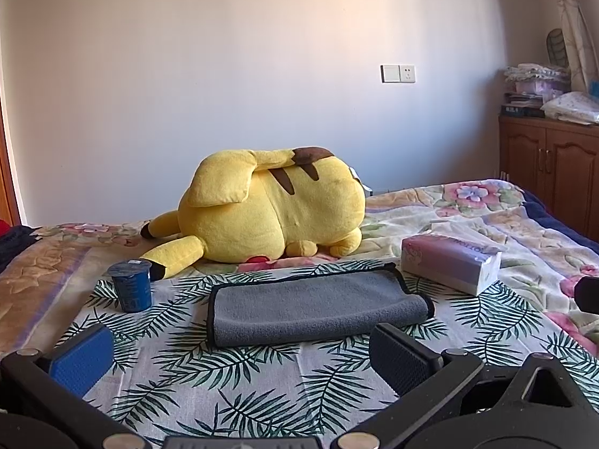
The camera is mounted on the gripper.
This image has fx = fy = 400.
Which do you think is wider in real life, the yellow plush toy or the tissue pack? yellow plush toy
Compared with the tissue pack, which side is the leaf-print cloth at (241, 389) on in the image, left or right? left
The small blue cup is the destination. Which way should the tissue pack be pushed: left or right? left
If the robot picked up the yellow plush toy, which horizontal direction would it need to carry it to reach the tissue pack? right
The location of the small blue cup at (132, 285): how do I move the grey towel at (315, 306) there, using the camera's left/right, up/down and forward/back? Report lengths in inches. A rough figure will do. Count right and up and forward as positive. (-10, 1, 1)
As seen in the frame, should the small blue cup be carried up or down to reach the leaf-print cloth at (241, 389)? down
